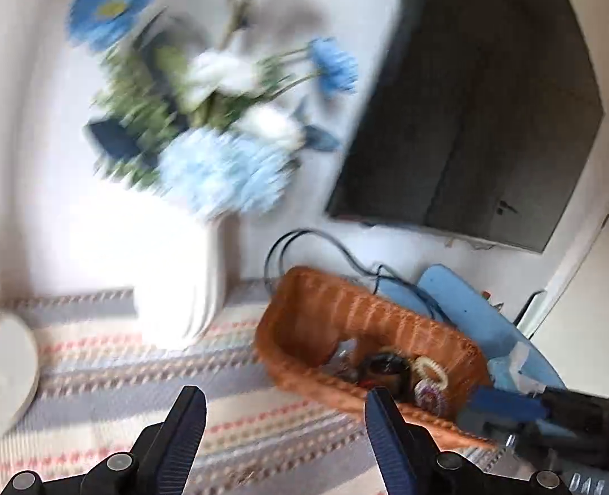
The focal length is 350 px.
shallower of the spot at pixel x=572, y=254 and the spot at pixel x=6, y=185: The spot at pixel x=6, y=185.
range the spot at pixel x=161, y=292 to the spot at pixel x=6, y=185: 196 mm.
distance camera to the spot at pixel x=462, y=25: 302 mm.
depth of the spot at pixel x=281, y=329: 358 mm.
the spot at pixel x=161, y=292 camera distance: 290 mm.
